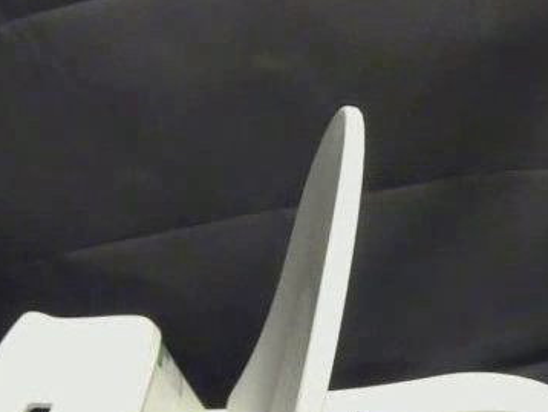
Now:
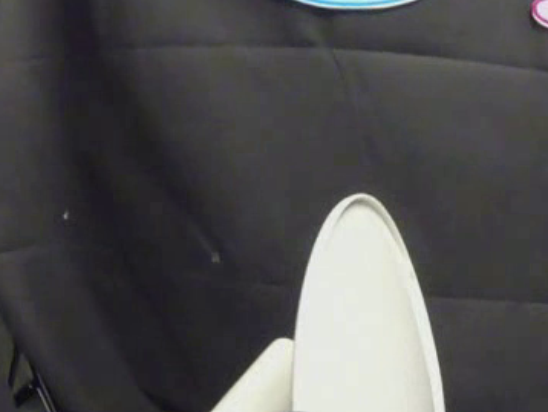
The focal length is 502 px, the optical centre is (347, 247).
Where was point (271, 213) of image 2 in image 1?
[2, 195]
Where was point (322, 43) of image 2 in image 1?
[1, 19]
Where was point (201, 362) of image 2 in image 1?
hidden
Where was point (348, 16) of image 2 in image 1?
out of view
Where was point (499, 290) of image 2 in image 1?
[247, 206]
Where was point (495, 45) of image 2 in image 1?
out of view
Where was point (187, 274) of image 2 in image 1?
out of view
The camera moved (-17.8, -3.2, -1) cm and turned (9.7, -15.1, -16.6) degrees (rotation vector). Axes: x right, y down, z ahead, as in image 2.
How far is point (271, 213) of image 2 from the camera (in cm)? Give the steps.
Match in image 1: (2, 195)
Lens distortion: too large to triangulate
Depth: about 72.8 cm
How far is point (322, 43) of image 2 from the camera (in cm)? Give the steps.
Match in image 1: (1, 19)
Lens distortion: too large to triangulate
Depth: about 64.9 cm
